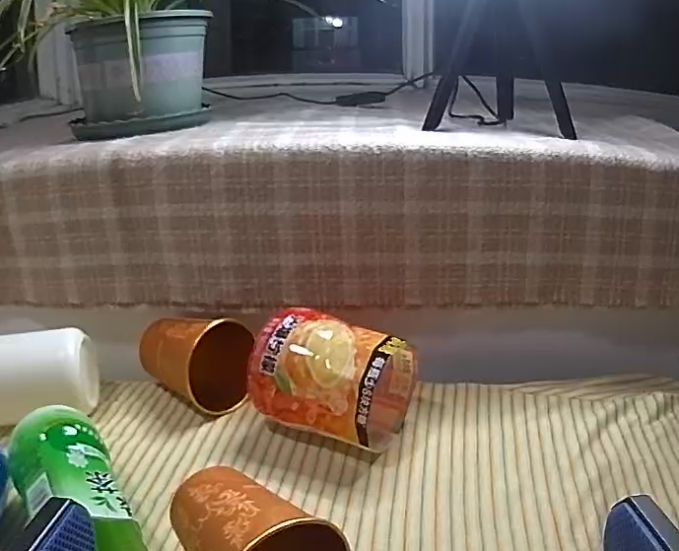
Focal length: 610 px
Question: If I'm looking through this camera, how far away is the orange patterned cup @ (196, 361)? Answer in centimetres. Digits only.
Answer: 45.0

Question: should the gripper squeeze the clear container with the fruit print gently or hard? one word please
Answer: gently

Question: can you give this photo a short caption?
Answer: containers lying on a striped cloth

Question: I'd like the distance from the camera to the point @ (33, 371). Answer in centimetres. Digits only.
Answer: 40.1

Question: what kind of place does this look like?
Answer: it looks like a spot indoors by a window, with a cloth-covered ledge at the back.

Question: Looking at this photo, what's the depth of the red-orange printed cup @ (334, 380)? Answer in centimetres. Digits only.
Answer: 37.3

